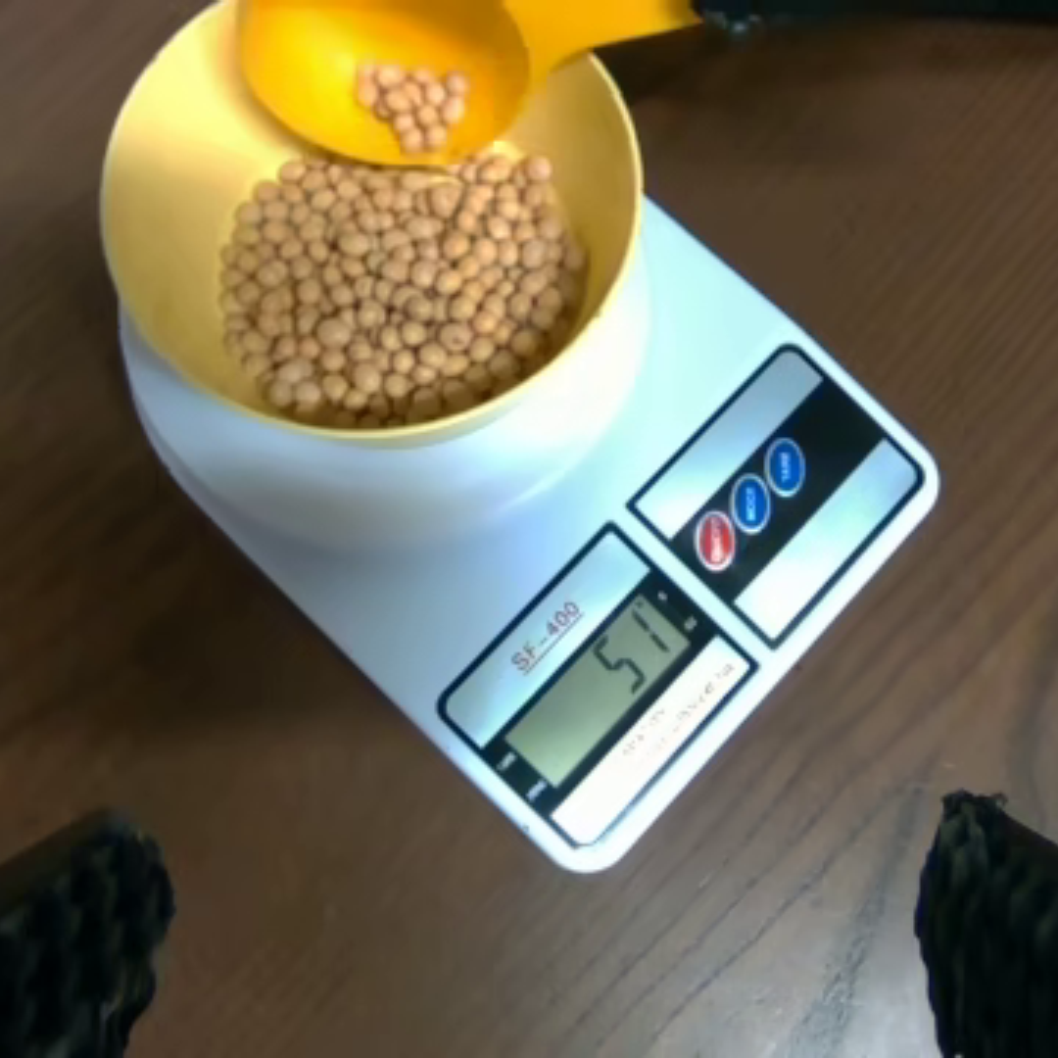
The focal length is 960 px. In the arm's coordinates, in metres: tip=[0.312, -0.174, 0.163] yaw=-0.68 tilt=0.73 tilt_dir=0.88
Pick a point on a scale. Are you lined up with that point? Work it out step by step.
Scale: pixel (780, 468)
Spot straight below the gripper: (541, 825)
Offset right in the image ≈ 0.065 m
Offset up in the image ≈ 0.095 m
Image right, in the arm's axes = (cos(yaw), sin(yaw)) = (cos(-0.68), sin(-0.68)) = (0.778, -0.629)
Image up, in the arm's axes = (-sin(yaw), cos(yaw)) = (0.629, 0.778)
Move = offset right × image right + offset up × image up = 0.065 × (0.778, -0.629) + 0.095 × (0.629, 0.778) = (0.110, 0.033) m
Target = tip + move = (0.312, -0.174) + (0.110, 0.033) = (0.422, -0.141) m
Length of the move = √(0.110² + 0.033²) = 0.115 m
Lined up (within 0.02 m)? 0.115 ≥ 0.02, so no
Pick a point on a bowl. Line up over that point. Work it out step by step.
Bowl: pixel (160, 180)
Spot straight below the gripper: (541, 825)
Offset right in the image ≈ -0.090 m
Offset up in the image ≈ 0.145 m
Image right, in the arm's axes = (cos(yaw), sin(yaw)) = (cos(-0.68), sin(-0.68)) = (0.778, -0.629)
Image up, in the arm's axes = (-sin(yaw), cos(yaw)) = (0.629, 0.778)
Move = offset right × image right + offset up × image up = -0.090 × (0.778, -0.629) + 0.145 × (0.629, 0.778) = (0.021, 0.169) m
Target = tip + move = (0.312, -0.174) + (0.021, 0.169) = (0.333, -0.005) m
Length of the move = √(0.021² + 0.169²) = 0.170 m
Lined up before the move (within 0.02 m)? 0.170 ≥ 0.02, so no
